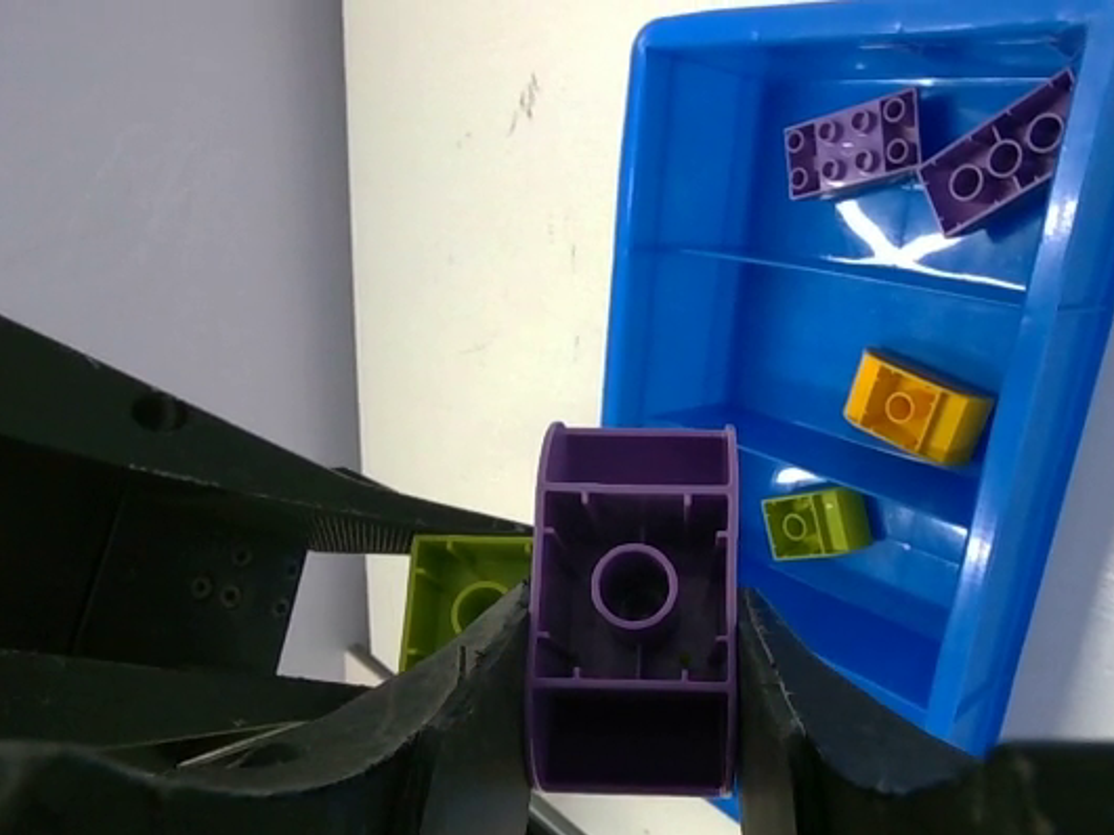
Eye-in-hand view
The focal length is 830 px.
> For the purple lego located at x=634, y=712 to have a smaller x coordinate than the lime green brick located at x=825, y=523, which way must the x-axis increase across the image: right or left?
Right.
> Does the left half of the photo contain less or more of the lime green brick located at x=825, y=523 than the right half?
Less.
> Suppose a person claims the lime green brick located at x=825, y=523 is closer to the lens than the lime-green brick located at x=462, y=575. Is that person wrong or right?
Wrong.
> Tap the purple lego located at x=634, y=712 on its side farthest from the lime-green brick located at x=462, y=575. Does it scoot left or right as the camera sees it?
Left.
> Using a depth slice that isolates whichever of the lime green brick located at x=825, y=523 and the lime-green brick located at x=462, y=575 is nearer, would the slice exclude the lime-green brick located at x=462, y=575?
No.
